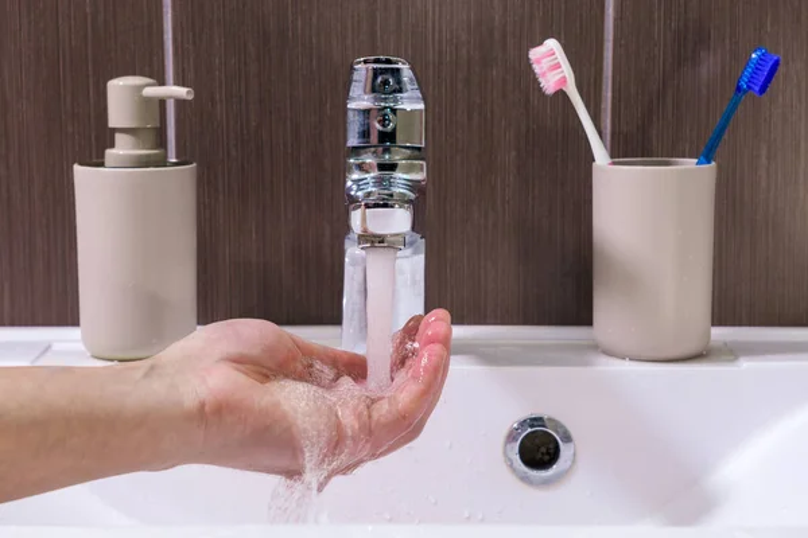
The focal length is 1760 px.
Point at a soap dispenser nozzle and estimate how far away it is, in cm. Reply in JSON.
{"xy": [138, 120], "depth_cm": 100.6}
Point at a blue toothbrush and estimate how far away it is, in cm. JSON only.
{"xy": [745, 84], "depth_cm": 101.0}
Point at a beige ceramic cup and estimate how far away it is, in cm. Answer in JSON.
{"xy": [652, 256], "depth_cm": 101.5}
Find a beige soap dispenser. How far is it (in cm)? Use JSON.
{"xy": [135, 233], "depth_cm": 100.9}
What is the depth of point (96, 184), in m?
1.01
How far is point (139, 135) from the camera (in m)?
1.01
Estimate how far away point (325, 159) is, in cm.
108.5
